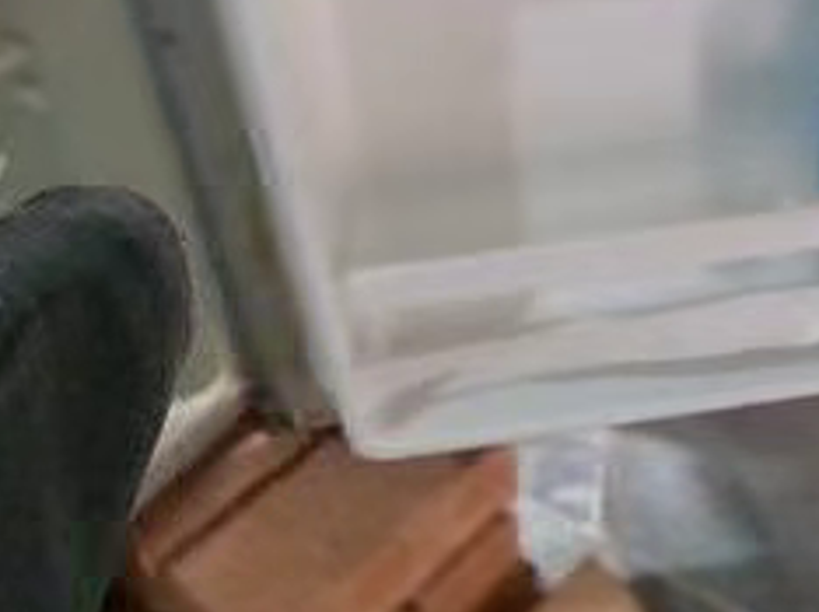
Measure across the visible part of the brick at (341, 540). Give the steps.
Real size ≈ 10.7 cm
Edge pixels: (280, 476), (401, 603)
Apparent size = √((401 − 280)² + (603 − 476)²) = 175 px
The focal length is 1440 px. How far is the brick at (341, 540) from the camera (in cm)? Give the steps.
Depth = focal length × real size / apparent size = 1440 × 10.7 / 175 = 88.0 cm
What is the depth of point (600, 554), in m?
1.044
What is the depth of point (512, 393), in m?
0.763
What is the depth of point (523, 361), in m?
0.750
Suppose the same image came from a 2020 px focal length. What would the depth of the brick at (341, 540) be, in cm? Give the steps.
Depth = focal length × real size / apparent size = 2020 × 10.7 / 175 = 123.5 cm
